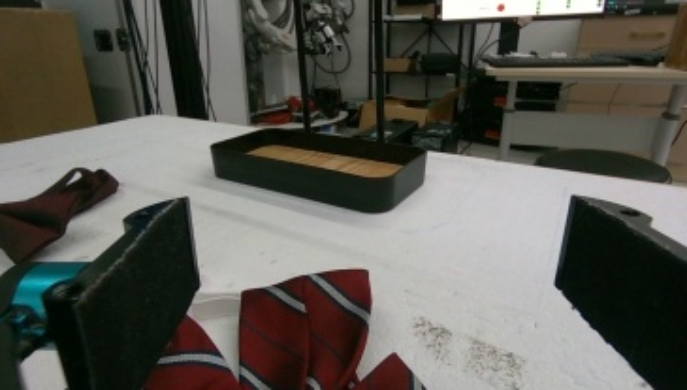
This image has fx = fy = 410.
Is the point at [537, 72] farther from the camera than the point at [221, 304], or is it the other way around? the point at [537, 72]
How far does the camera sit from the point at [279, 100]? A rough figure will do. 313 centimeters
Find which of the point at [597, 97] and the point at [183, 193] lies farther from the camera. the point at [597, 97]
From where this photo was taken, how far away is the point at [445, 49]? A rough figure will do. 316 centimeters
